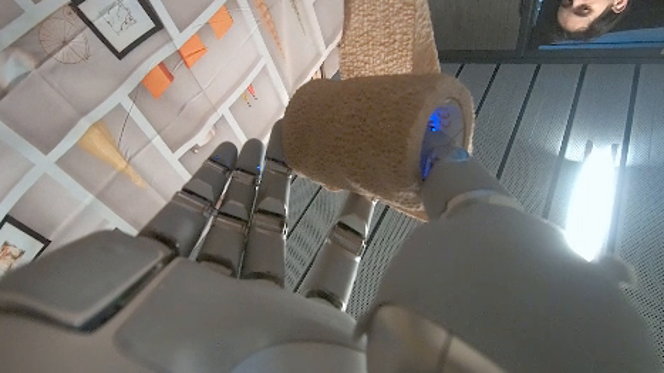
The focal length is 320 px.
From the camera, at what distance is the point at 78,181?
19.57 inches

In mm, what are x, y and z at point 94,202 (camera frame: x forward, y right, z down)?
(529, -436, 27)

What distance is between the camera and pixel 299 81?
922mm

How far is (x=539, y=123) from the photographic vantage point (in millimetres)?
1679

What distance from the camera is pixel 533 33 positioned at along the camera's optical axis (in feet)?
6.165

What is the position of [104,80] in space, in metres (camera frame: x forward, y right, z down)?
(0.501, -0.385, -0.165)

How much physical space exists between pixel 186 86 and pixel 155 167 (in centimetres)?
16.8

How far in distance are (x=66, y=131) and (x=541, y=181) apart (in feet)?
5.401

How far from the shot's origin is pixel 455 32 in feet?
6.796

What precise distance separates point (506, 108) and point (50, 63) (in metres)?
1.904

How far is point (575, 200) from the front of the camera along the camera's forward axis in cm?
133.5

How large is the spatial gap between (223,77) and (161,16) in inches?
6.59

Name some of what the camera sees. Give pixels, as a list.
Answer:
- small roll (378, 138)

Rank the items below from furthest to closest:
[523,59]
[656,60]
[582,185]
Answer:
[523,59] → [656,60] → [582,185]

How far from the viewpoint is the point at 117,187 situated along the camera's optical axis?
556 millimetres

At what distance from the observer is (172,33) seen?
0.590m

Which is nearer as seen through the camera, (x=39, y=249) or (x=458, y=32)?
(x=39, y=249)
